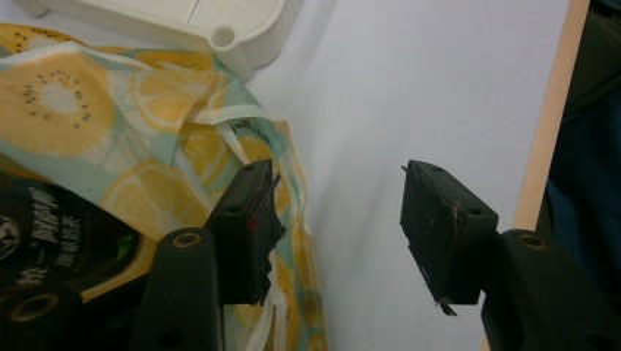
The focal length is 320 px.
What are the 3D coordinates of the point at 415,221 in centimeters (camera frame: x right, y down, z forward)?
(3.1, 1.4, 9.5)

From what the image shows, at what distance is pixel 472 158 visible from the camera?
0.188m

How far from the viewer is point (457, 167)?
0.614 ft

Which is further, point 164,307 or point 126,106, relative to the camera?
point 126,106

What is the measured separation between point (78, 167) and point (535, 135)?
235 mm

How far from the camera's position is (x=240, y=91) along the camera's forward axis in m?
0.157

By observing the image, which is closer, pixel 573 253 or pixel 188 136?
pixel 188 136

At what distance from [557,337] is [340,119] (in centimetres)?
16.4

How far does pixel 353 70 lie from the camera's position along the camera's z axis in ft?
0.671

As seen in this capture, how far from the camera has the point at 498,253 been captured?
0.069 m

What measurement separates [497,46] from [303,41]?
124 mm

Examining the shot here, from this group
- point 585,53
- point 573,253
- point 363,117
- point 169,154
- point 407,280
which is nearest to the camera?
point 169,154

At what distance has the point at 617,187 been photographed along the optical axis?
0.716 ft

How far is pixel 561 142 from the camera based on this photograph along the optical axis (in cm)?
26.1

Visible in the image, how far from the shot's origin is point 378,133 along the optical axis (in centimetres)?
19.5

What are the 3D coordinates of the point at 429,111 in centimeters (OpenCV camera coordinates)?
(7.3, -3.9, 19.5)

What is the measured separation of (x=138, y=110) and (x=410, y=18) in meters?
0.177

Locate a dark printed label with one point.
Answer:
[50,234]
